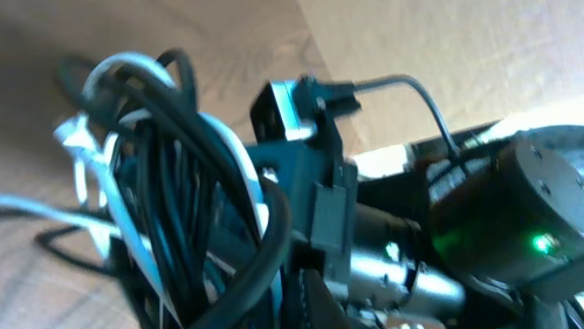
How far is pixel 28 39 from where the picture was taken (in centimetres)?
31.4

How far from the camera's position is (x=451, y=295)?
0.649 feet

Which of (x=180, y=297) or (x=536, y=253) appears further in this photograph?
(x=536, y=253)

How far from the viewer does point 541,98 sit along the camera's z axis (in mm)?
688

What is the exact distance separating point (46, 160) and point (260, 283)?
0.987 feet

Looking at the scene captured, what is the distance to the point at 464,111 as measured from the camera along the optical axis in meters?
0.75

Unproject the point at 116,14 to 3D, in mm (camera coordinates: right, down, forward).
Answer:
(-188, -160, 394)

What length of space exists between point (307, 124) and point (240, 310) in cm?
14.5

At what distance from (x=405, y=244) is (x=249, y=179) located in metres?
0.11

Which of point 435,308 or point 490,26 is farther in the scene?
point 490,26

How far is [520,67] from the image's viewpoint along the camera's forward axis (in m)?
0.67

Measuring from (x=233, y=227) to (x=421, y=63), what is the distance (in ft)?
2.24

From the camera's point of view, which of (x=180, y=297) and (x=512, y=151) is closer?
(x=180, y=297)

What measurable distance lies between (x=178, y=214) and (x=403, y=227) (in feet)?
0.39

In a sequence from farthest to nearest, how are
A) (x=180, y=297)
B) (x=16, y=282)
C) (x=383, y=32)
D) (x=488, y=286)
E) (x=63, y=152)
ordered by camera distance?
(x=383, y=32)
(x=63, y=152)
(x=16, y=282)
(x=488, y=286)
(x=180, y=297)

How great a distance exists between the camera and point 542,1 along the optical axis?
60.7 cm

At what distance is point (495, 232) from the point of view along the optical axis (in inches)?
6.40

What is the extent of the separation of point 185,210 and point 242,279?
0.05 m

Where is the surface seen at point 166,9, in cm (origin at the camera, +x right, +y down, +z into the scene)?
(-15.4, -19.0, 45.5)

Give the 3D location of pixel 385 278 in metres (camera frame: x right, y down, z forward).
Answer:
(0.044, 0.054, 0.182)

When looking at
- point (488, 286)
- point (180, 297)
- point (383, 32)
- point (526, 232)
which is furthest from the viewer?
point (383, 32)

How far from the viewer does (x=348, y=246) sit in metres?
0.16

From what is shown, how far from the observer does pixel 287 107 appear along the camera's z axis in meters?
0.21
